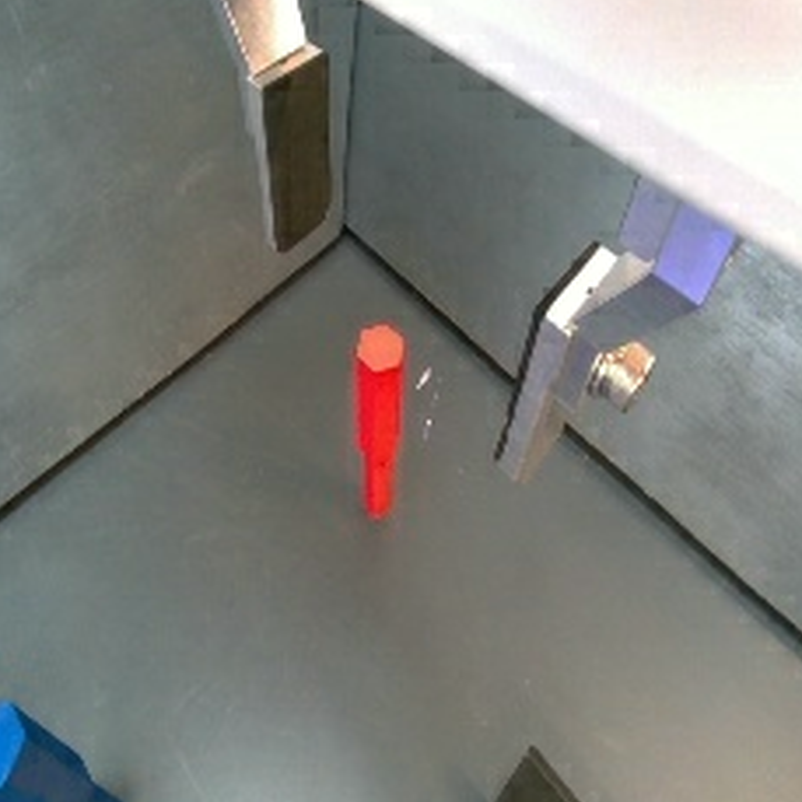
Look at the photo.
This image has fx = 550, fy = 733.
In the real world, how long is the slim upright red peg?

Estimated 10.1 centimeters.

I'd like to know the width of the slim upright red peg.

It measures about 2.2 centimeters.

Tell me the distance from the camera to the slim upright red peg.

Maybe 26.0 centimeters.

